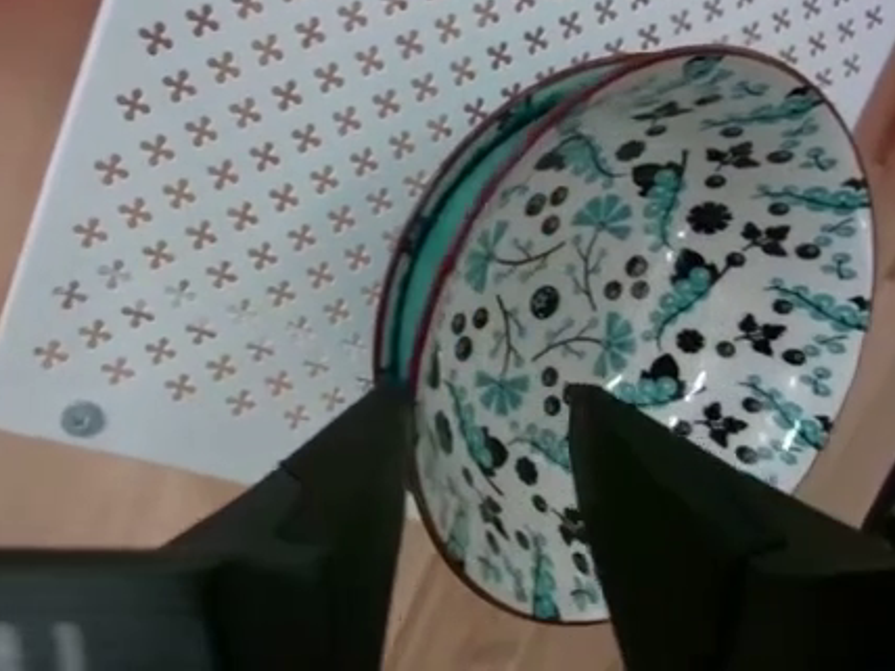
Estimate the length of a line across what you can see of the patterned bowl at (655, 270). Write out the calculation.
Physical size ≈ 12.3 cm
Opposite edges: (526, 615), (758, 54)
Size in pixels = √((758 - 526)² + (615 - 54)²) = 607 px
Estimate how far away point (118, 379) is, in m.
0.17
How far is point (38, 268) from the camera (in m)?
0.16
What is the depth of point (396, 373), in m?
0.12
